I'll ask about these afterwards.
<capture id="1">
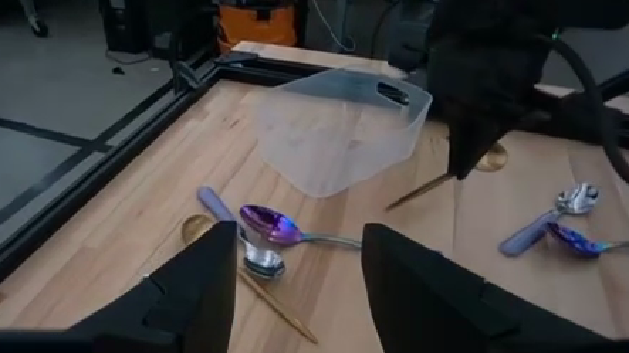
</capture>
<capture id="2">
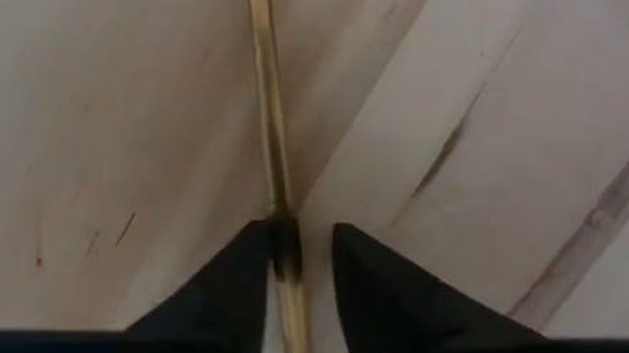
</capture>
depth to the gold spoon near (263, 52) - 84 mm
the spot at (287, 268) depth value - 94 mm
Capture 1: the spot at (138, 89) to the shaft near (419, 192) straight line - 2410 mm
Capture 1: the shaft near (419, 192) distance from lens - 533 mm
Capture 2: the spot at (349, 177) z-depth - 92 mm
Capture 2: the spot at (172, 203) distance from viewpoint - 89 mm
